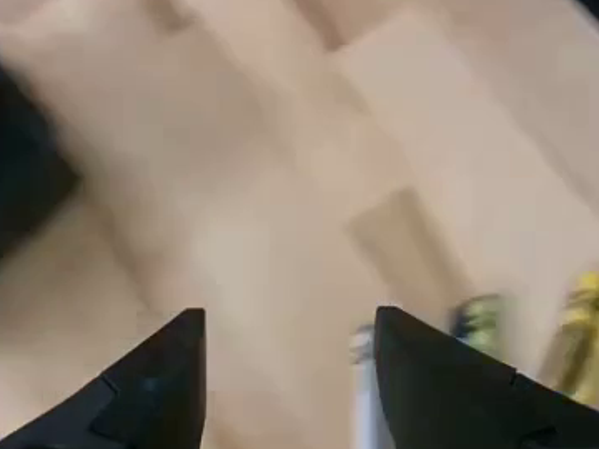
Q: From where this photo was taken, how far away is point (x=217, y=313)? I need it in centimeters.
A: About 22.5 cm.
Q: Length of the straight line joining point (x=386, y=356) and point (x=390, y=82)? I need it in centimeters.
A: ~17.0 cm
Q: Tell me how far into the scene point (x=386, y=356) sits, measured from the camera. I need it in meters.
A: Somewhere near 0.099 m.
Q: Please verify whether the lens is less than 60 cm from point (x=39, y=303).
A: yes
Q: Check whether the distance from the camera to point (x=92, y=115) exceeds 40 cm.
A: no
